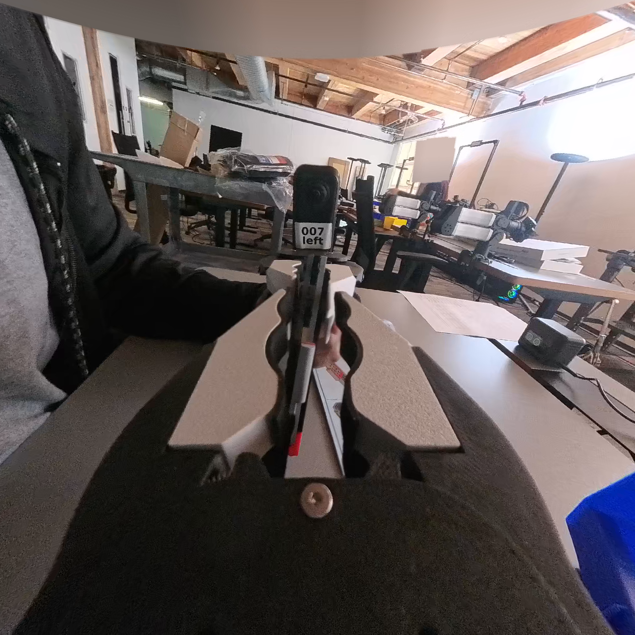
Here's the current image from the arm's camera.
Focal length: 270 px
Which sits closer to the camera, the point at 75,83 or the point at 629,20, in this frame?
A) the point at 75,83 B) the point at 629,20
B
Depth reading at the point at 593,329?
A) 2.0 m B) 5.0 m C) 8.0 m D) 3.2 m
D
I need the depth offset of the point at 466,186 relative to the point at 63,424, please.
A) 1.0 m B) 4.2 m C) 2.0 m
B
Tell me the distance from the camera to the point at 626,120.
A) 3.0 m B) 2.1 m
A
